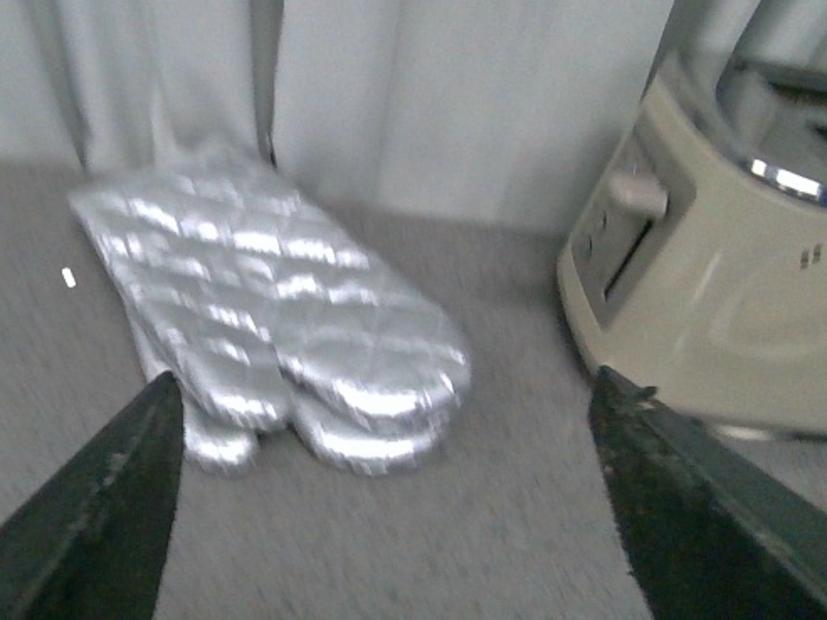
the toaster seen at (708, 259) horizontal side vs hand: right
the toaster seen at (708, 259) camera distance: 34.3 centimeters
